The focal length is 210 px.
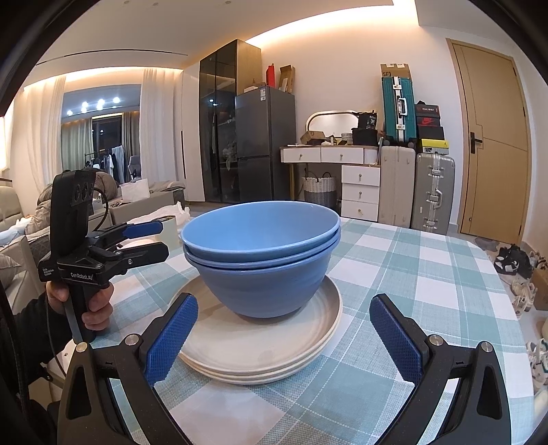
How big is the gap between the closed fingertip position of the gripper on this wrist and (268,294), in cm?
4.2

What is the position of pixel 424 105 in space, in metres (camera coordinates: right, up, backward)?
(1.214, 1.143, -1.239)

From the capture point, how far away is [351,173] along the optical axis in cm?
167.6

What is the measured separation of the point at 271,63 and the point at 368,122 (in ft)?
5.428

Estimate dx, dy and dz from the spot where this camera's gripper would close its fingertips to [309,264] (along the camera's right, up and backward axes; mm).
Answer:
(18, 16, -29)

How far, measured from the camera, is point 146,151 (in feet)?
8.171

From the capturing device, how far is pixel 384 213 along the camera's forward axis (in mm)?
1644

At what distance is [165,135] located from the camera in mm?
2626

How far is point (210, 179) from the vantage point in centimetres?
273.4

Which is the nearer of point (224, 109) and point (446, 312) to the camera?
point (446, 312)

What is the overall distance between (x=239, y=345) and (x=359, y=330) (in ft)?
0.449

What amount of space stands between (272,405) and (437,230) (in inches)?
70.31

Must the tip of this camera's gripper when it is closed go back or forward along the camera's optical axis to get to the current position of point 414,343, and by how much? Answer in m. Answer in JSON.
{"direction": "back", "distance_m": 0.067}

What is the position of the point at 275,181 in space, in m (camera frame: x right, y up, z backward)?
(-0.096, 0.572, -2.125)

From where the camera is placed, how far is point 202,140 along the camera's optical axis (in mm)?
2547

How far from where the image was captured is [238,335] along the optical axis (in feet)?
0.687

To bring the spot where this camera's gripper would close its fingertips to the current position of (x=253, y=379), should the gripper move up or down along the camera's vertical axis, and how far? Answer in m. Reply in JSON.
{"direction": "down", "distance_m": 0.076}

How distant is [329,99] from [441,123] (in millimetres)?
1233

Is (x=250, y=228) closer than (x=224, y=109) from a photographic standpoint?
Yes

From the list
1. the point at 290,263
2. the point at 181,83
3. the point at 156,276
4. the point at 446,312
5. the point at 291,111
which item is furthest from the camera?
the point at 181,83

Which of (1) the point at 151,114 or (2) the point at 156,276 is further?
(1) the point at 151,114

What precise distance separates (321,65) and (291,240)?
2.479 m

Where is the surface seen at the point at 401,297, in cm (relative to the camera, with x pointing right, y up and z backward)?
(17.3, -8.9, -26.5)

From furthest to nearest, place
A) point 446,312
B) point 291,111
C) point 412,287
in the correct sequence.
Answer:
point 291,111
point 412,287
point 446,312

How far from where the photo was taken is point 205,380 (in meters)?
0.158

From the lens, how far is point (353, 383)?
0.154 metres

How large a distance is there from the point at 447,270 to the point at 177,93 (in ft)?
12.365
